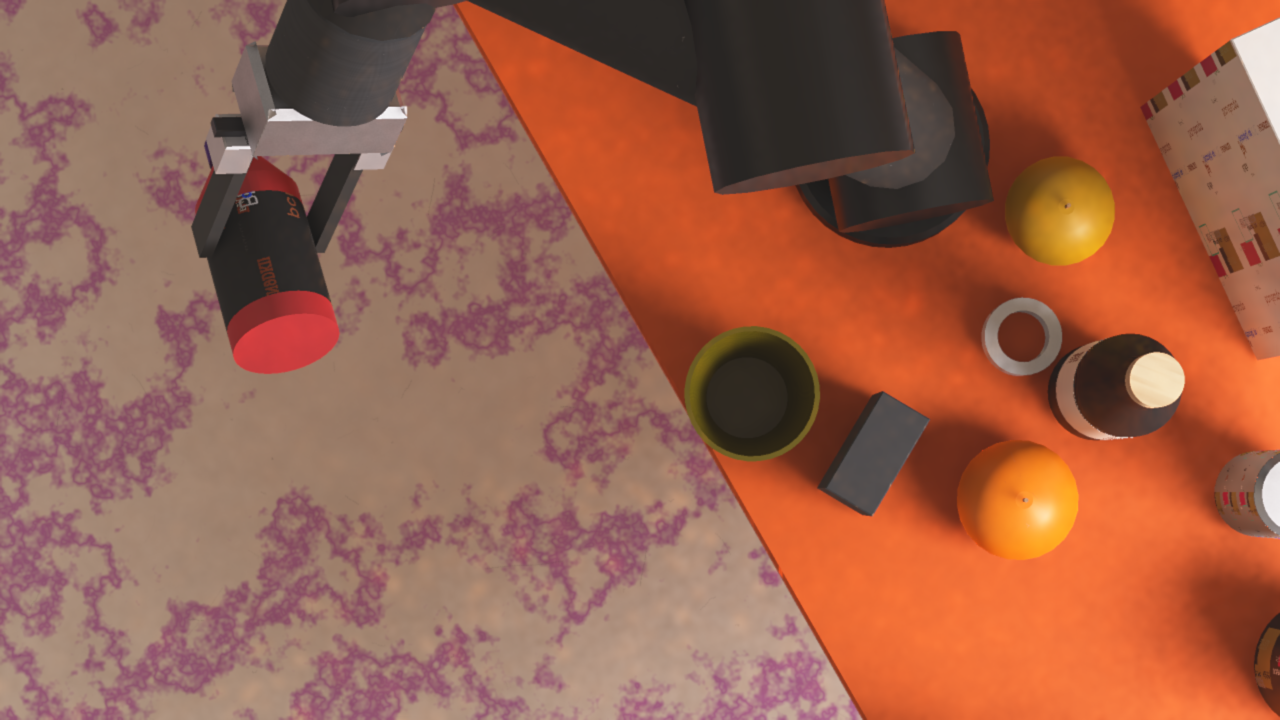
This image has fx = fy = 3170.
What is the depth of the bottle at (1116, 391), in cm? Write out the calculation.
Actual size ≈ 5.8 cm
Endpoints: (1104, 339), (1128, 437)
Size in the image = √((1128 - 1104)² + (437 - 339)²) = 101 px
Depth = focal length × actual size / size in the image = 3170 × 5.8 / 101 = 182.0 cm
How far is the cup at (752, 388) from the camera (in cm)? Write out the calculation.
Actual size ≈ 8.0 cm
Endpoints: (752, 326), (752, 460)
Size in the image = 460 - 326 = 134 px
Depth = focal length × actual size / size in the image = 3170 × 8.0 / 134 = 189.3 cm
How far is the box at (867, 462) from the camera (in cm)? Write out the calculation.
Actual size ≈ 6.9 cm
Endpoints: (844, 503), (903, 403)
Size in the image = √((903 - 844)² + (503 - 403)²) = 116 px
Depth = focal length × actual size / size in the image = 3170 × 6.9 / 116 = 188.6 cm
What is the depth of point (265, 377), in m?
2.87
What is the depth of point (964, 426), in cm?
196.7
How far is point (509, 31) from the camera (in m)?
1.98
